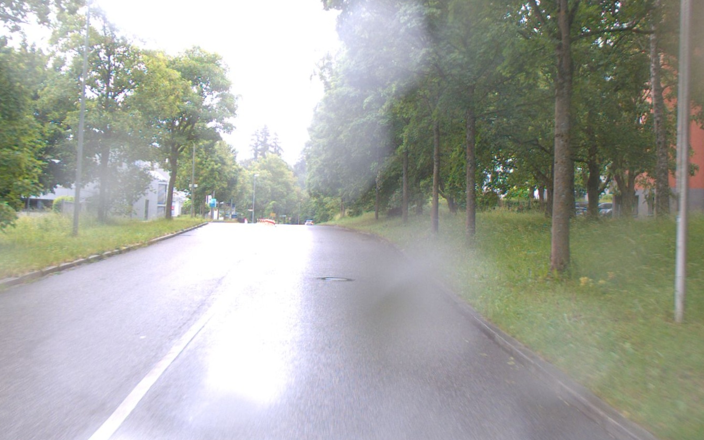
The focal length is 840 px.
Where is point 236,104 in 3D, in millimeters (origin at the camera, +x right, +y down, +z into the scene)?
(-7049, -6696, 51026)

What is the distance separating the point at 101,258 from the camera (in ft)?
64.4

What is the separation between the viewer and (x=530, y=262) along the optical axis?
15660 millimetres

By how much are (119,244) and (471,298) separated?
47.5 feet

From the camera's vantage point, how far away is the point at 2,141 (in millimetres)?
20610

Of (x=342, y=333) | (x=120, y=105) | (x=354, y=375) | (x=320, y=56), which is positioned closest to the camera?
(x=354, y=375)

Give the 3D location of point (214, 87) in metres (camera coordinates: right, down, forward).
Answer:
(-8.37, -7.72, 51.08)

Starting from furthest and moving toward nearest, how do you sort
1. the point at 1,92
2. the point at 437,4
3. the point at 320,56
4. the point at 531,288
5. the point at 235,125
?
1. the point at 320,56
2. the point at 235,125
3. the point at 437,4
4. the point at 1,92
5. the point at 531,288

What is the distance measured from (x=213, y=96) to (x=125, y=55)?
9.86 m

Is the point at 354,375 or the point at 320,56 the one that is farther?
the point at 320,56

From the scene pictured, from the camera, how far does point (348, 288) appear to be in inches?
584

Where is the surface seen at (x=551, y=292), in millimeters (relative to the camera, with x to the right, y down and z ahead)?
(2913, 1004, 12463)

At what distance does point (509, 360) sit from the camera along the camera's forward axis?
819cm

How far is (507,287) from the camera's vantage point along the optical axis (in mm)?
13087

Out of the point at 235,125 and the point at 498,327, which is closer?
the point at 498,327

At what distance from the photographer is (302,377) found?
23.6ft

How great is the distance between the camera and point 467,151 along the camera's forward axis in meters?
30.0

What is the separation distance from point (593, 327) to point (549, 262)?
5675mm

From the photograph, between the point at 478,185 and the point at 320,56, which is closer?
the point at 478,185

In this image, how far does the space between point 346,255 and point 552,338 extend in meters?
14.4

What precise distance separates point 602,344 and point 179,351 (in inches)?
161

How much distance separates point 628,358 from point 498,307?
3.55 meters

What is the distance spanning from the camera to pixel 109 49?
1579 inches
